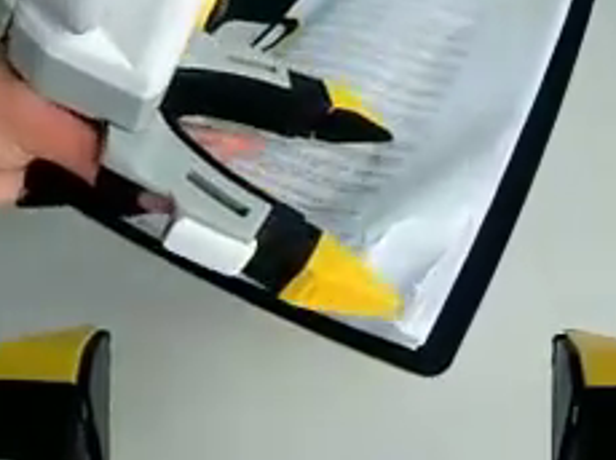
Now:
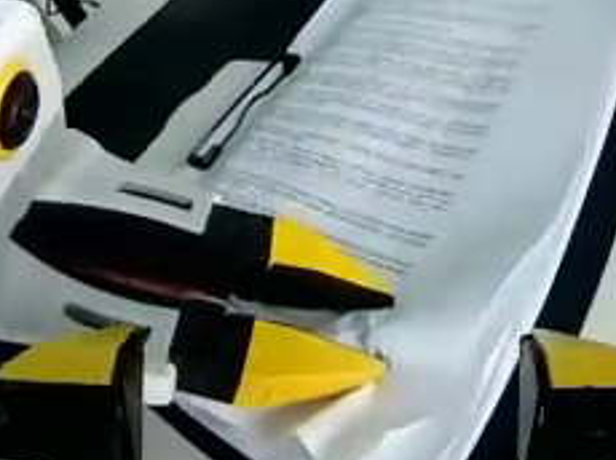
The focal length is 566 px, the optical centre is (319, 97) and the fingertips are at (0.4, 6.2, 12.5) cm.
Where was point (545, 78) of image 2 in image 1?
[492, 53]
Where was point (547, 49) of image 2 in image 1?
[495, 33]
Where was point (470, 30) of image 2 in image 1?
[437, 11]
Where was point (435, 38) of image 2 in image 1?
[410, 14]
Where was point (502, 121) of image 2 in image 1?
[461, 78]
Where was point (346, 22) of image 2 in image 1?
out of view
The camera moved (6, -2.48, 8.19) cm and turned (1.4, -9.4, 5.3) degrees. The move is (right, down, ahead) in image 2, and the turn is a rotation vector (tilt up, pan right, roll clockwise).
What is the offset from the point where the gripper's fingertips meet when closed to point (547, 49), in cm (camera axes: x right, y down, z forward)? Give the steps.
Match in image 1: (495, 33)
Lens distortion: too large to triangulate
Depth ≈ 26.2 cm
Right of the camera ≈ 11.2 cm
Down from the camera ≈ -2.3 cm
Offset = (right, down, depth) − fingertips = (11.2, -2.3, 26.2) − (0.4, 6.2, 12.5) = (10.8, -8.5, 13.7) cm
Between the fingers? no
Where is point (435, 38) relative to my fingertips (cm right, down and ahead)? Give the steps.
Match in image 1: (410, 14)
Lens distortion: small
With the camera's turn undone = (410, 14) rotated by (-1.4, 9.4, -5.3) degrees = (500, 12)
Parallax in x = 500 − 435 = 65 px
Pixels from centre = 500 − 319 = 181 px
Depth = (focal length × move right − pixels from centre × move ahead) ÷ parallax = (566 × 6 − 181 × 8.19) ÷ 65 = (3396 − 1482.39) ÷ 65 = 1913.61 ÷ 65 = 29.4 cm
Right of the camera = (x − centre x) × depth ÷ focal length = (435 − 319) × 29.4 ÷ 566 = 6.0 cm
Down from the camera = (y − centre y) × depth ÷ focal length = (38 − 97) × 29.4 ÷ 566 = -3.1 cm
Offset = (right, down, depth) − fingertips = (6.0, -3.1, 29.4) − (0.4, 6.2, 12.5) = (5.6, -9.3, 16.9) cm
Between the fingers? no
